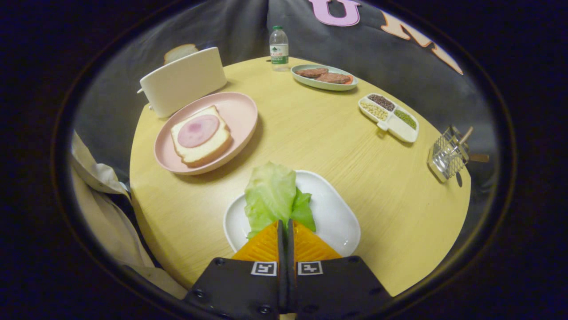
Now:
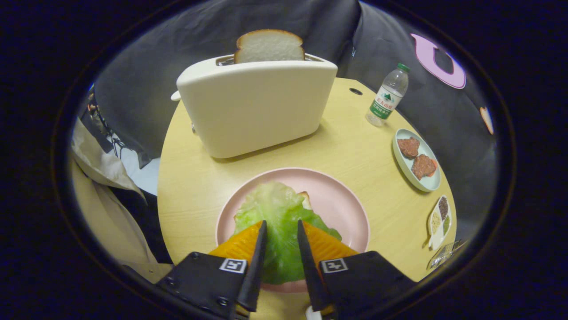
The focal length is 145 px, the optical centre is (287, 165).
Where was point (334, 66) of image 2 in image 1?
[214, 48]
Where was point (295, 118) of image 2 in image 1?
[203, 80]
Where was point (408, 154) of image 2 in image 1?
[311, 75]
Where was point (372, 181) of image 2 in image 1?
[271, 95]
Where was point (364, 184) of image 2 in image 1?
[262, 98]
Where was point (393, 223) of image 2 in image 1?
[302, 112]
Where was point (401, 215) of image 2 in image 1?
[312, 108]
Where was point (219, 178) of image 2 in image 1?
hidden
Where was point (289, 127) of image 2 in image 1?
[203, 86]
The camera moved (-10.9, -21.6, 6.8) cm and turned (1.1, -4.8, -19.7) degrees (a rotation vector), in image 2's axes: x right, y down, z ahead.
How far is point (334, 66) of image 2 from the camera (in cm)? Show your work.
In image 1: (214, 48)
Lens distortion: too large to triangulate
Depth by eye ~ 15.0 cm
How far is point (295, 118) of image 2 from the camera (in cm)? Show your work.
In image 1: (203, 80)
Lens distortion: too large to triangulate
Depth by eye ~ 21.3 cm
